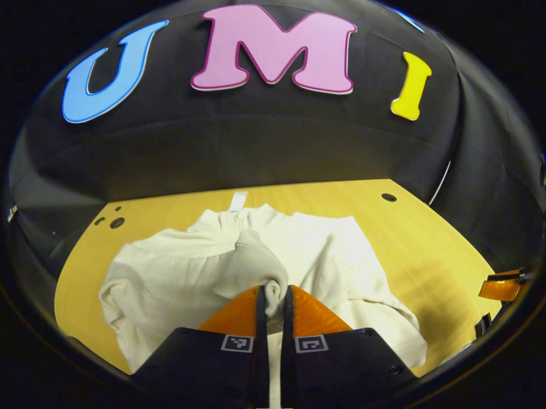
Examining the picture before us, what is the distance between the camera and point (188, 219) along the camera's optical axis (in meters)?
0.407

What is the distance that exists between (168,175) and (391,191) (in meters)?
0.710

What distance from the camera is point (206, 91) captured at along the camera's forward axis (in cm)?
29.3

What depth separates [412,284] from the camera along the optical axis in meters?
0.226

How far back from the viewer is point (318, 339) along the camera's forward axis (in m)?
0.058

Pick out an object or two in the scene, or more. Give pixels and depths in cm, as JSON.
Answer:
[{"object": "narrow white tag", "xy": [238, 201], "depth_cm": 47.1}, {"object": "bunched sleeve", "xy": [253, 263], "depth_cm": 15.3}]

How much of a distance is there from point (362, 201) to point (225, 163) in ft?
1.273

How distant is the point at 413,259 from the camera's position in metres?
0.277

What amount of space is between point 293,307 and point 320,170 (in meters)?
0.477

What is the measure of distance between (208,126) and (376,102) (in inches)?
17.26

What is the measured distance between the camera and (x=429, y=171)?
0.582m

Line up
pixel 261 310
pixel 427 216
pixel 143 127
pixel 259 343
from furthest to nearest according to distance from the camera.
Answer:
pixel 427 216, pixel 143 127, pixel 261 310, pixel 259 343

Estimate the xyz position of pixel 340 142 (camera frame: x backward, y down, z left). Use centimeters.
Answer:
(-44.8, -19.3, -18.3)

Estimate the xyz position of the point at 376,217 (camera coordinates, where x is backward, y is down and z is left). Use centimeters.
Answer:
(-39.8, 3.6, -25.5)

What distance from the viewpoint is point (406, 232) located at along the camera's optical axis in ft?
1.168

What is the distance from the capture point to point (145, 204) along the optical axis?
47.2 centimetres

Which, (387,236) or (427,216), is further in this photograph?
(427,216)

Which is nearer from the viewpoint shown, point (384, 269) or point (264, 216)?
point (384, 269)
